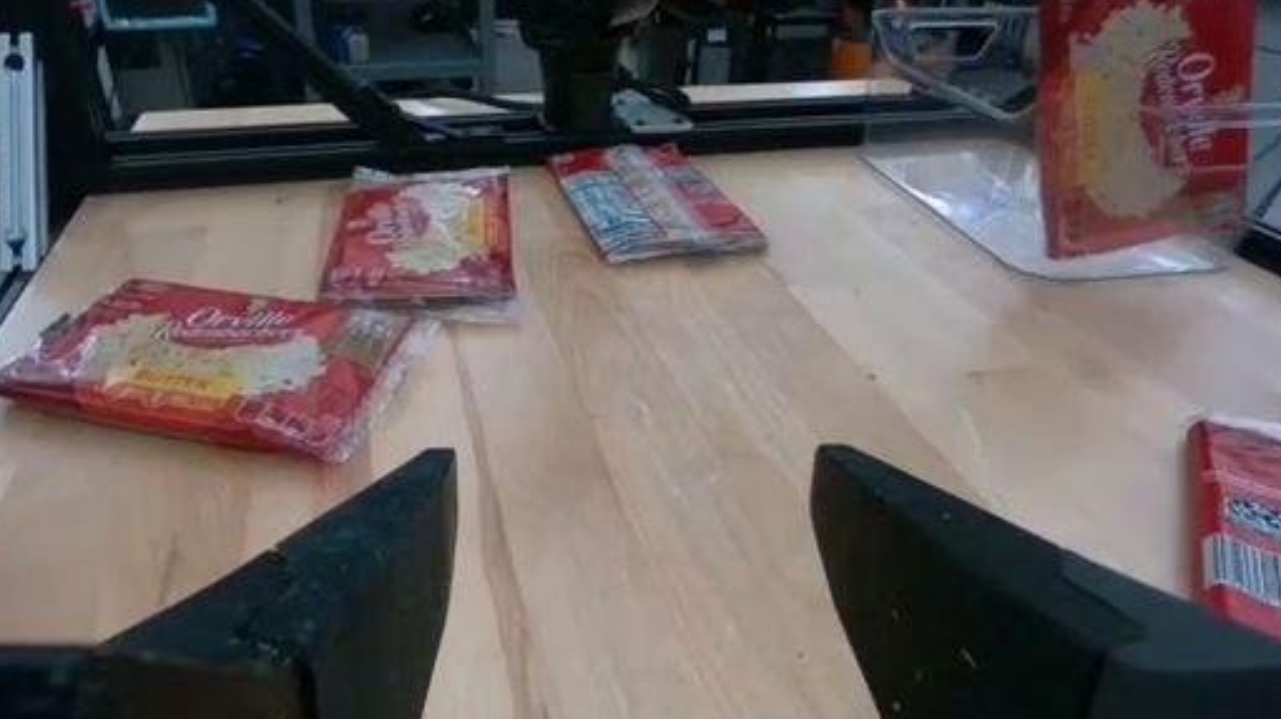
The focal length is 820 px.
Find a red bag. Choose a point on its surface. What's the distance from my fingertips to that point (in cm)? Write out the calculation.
Where the fingertips would meet: pixel (634, 477), depth ≈ 10.9 cm
Red bag: pixel (1144, 43), depth ≈ 42.2 cm
Ahead = object depth − fingertip depth = 42.2 − 10.9 = 31.3 cm
Right of the fingertips ≈ 29.8 cm
Down from the fingertips ≈ -17.2 cm
Straight-line distance = √(ahead² + right² + down²) = √(31.3² + 29.8² + (-17.2)²) = 46.5 cm
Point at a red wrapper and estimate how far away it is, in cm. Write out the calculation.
Position in the image: (244, 370)
Opposite edges: (41, 338), (393, 391)
Apparent span = √((393 − 41)² + (391 − 338)²) = 356 px
Real span ≈ 16.7 cm
Distance = focal length × real span / apparent span = 820 × 16.7 / 356 = 38.5 cm
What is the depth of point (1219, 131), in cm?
43.6
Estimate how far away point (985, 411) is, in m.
0.361
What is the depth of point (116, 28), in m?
2.191
